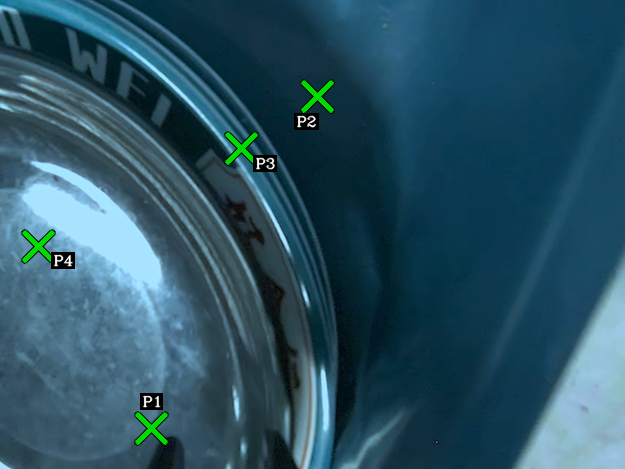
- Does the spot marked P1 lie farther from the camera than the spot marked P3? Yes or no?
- Yes.
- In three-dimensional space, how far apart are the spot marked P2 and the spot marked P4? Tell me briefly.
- That's roughly 81 millimetres.
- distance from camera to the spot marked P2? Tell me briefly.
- Roughly 122 millimetres.
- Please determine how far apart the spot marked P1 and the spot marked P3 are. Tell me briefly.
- About 83 millimetres apart.
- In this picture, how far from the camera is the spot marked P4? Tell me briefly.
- I'd say 126 millimetres.
